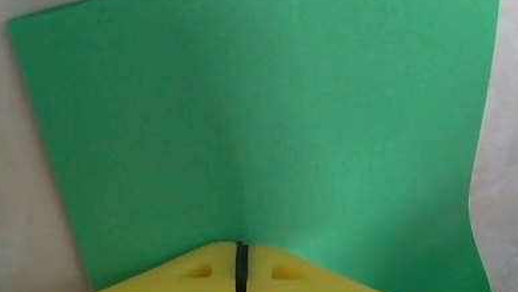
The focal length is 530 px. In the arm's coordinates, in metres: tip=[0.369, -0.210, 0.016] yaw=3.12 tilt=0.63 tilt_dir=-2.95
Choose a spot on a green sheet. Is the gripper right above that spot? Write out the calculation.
Green sheet: at (286, 96)
Where the gripper would land: (235, 265)
Gap right in the picture: about 0.010 m
Gap up in the picture: about 0.031 m
Picture right, in the arm's axes = (cos(yaw), sin(yaw)) = (cos(3.12), sin(3.12)) = (-1.000, 0.022)
Picture up, in the arm's axes = (-sin(yaw), cos(yaw)) = (-0.022, -1.000)
Move = gap right * picture right + gap up * picture up = 0.010 * (-1.000, 0.022) + 0.031 * (-0.022, -1.000) = (-0.011, -0.031) m
New position = tip + move = (0.369, -0.210) + (-0.011, -0.031) = (0.358, -0.241) m
Length of the move = sqrt((-0.011)^2 + (-0.031)^2) = 0.033 m
Lined up (within 0.02 m)? 0.033 >= 0.02, so no
